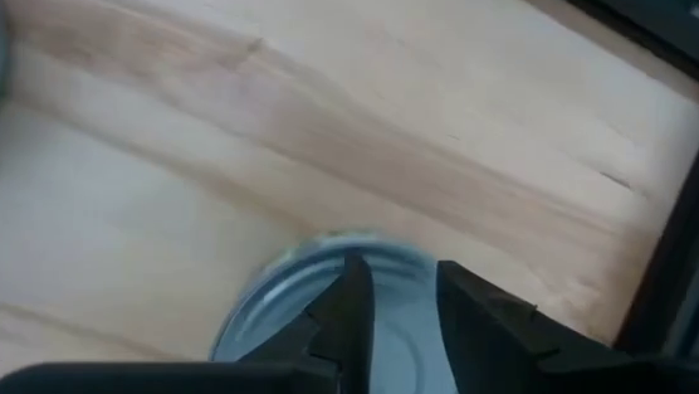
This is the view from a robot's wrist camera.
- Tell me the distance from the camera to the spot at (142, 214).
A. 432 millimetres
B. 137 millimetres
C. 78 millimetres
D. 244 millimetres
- B
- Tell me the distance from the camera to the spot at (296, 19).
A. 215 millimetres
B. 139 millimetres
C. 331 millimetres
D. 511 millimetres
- B
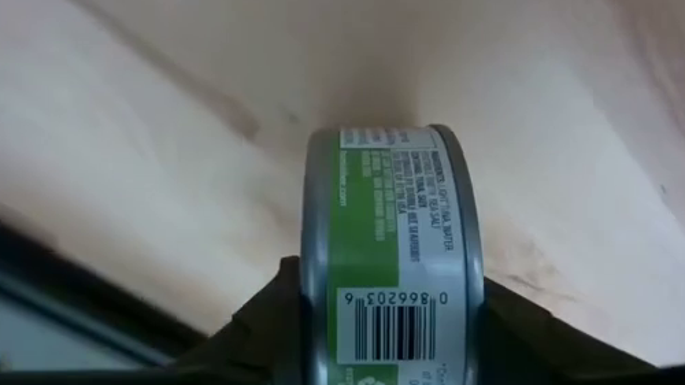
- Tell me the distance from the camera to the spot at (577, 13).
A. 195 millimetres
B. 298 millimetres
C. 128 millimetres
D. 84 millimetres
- C
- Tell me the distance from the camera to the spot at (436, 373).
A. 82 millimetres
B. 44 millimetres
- A
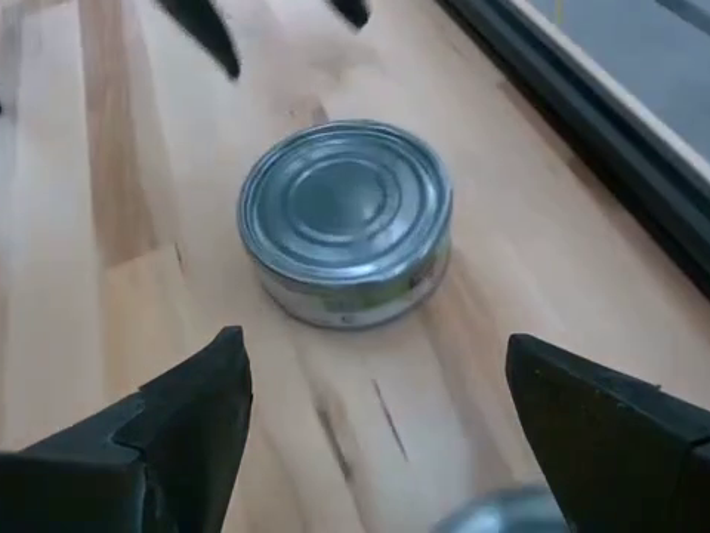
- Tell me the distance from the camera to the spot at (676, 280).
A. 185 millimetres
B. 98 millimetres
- A
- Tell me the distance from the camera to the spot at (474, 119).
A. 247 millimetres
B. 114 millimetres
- A
